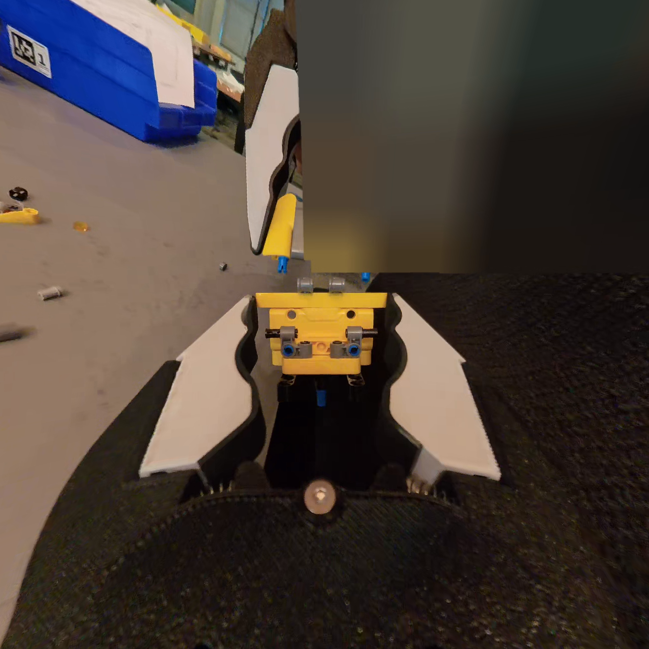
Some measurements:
<question>How far is it from the yellow block assembly near 320,337 over to the spot at 218,310 in cm?</question>
<answer>11 centimeters</answer>
<question>what depth is the yellow block assembly near 320,337 at
(in cm)</question>
<answer>14 centimeters</answer>
<question>By how much does the camera's distance to the spot at 165,252 exceed its distance to the spot at 490,438 in cm?</question>
<answer>17 centimeters</answer>
